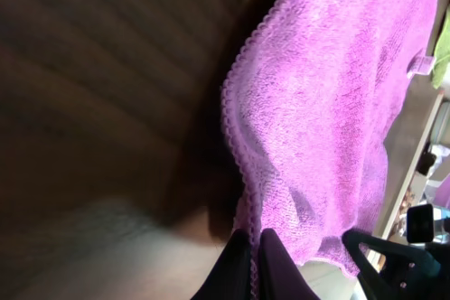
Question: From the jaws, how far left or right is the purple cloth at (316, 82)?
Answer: It's 31 millimeters to the right.

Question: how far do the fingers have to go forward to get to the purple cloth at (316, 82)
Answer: 60 millimeters from the fingertips.

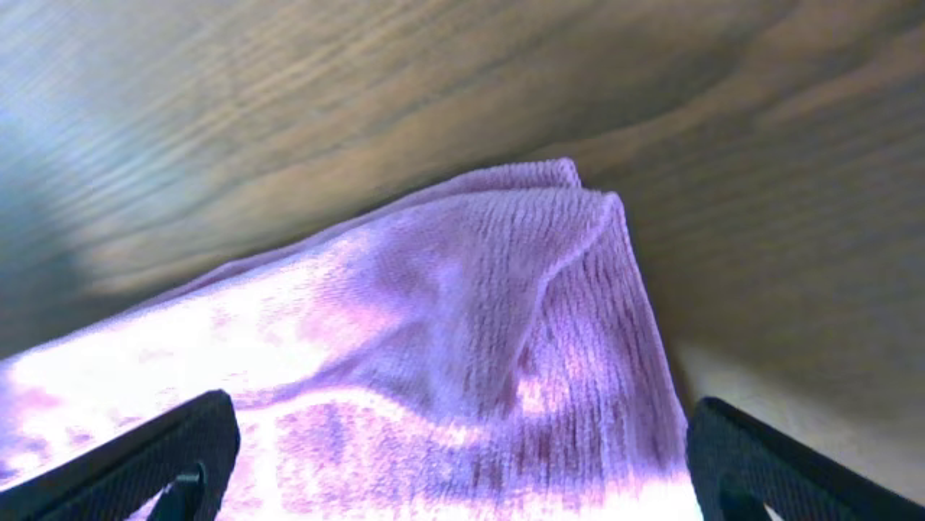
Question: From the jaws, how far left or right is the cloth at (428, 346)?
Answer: It's 9 millimeters to the left.

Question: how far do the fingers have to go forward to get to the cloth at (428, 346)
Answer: 41 millimeters from the fingertips.

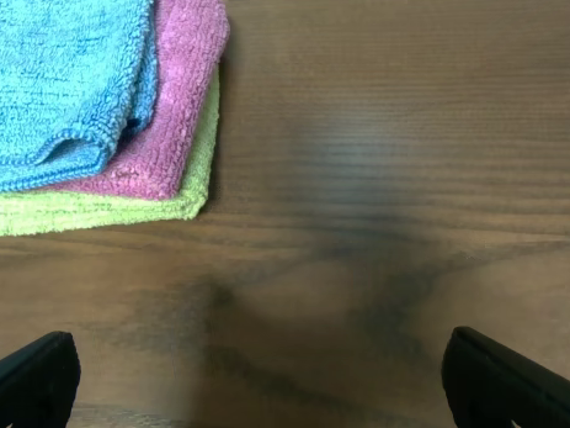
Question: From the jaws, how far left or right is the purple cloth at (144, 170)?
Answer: It's 45 millimeters to the left.

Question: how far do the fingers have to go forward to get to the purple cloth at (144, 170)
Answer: 88 millimeters from the fingertips.

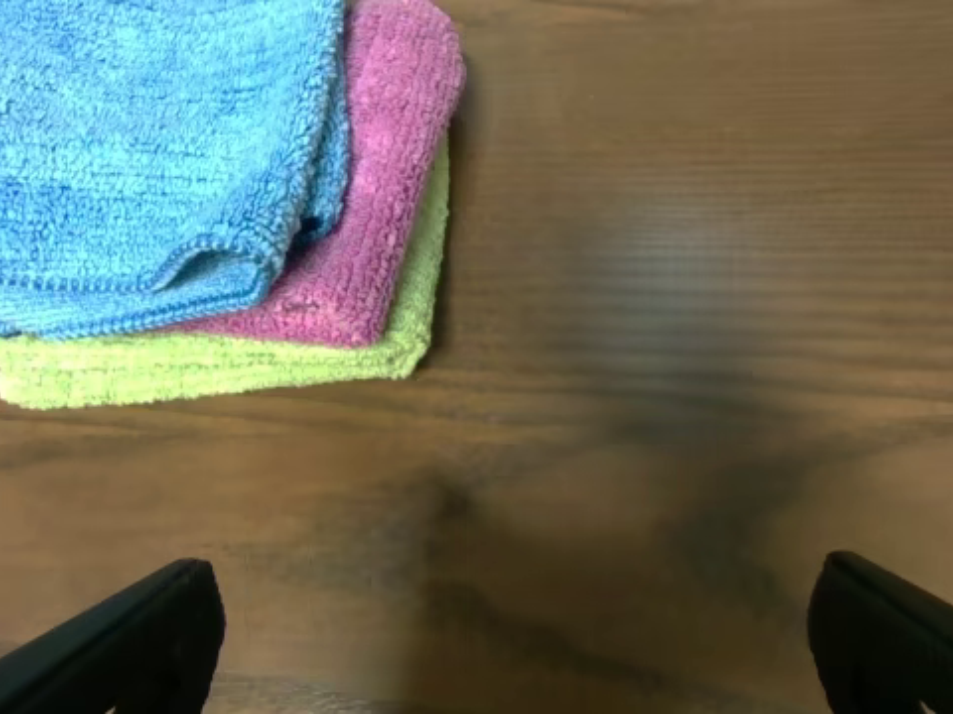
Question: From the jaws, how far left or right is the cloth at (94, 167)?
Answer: It's 112 millimeters to the left.

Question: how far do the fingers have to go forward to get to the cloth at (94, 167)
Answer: 109 millimeters from the fingertips.

